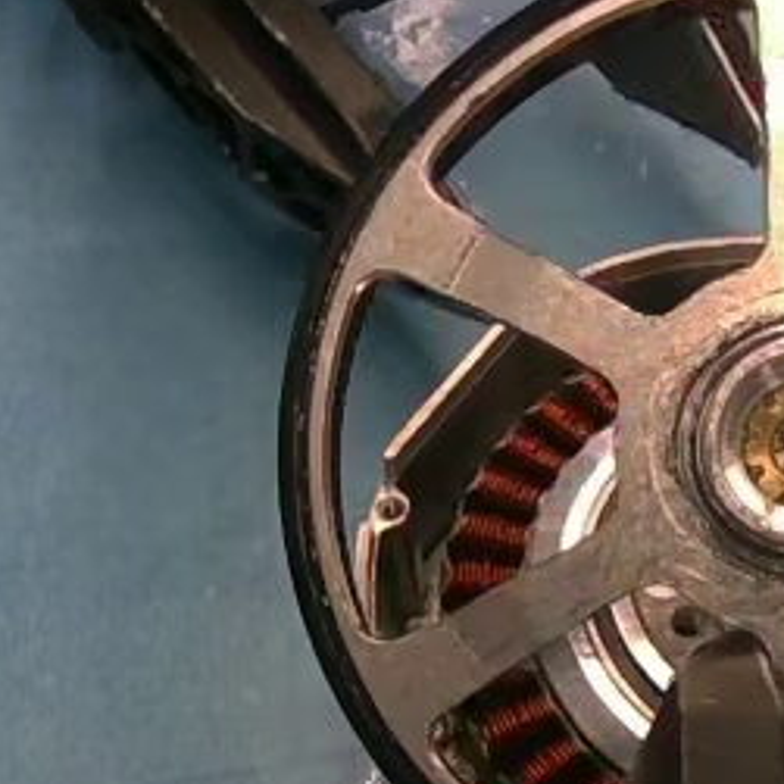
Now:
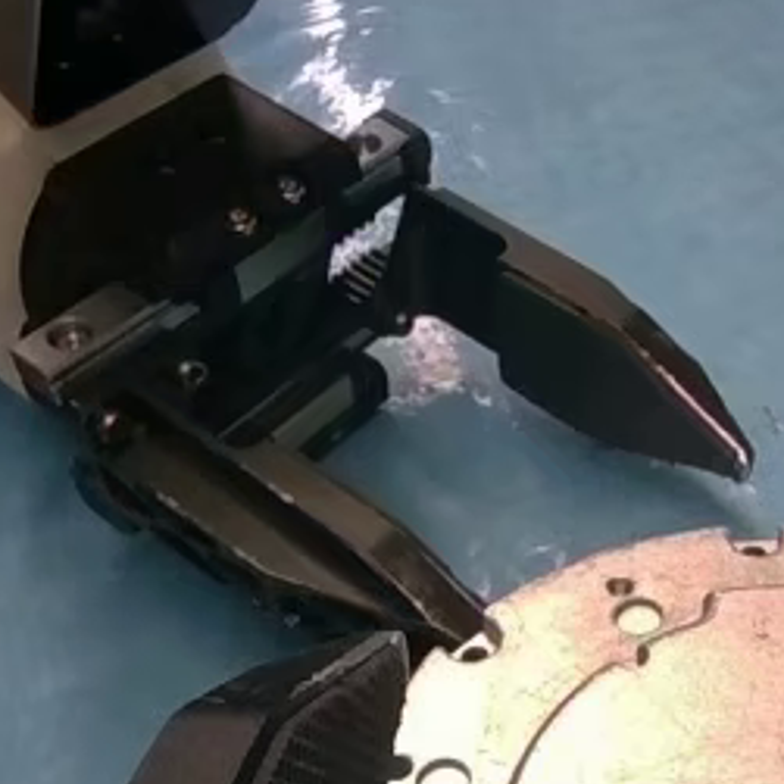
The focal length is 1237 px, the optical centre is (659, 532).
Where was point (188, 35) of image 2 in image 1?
out of view
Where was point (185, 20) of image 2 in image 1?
out of view
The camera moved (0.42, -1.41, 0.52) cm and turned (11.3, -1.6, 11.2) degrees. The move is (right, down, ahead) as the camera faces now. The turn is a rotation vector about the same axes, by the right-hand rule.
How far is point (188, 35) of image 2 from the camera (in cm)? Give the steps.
Match in image 1: out of view, so can't triangulate
Depth by eye ≈ 17.6 cm
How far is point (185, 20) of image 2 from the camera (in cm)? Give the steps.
Match in image 1: out of view, so can't triangulate
Depth by eye ≈ 17.1 cm
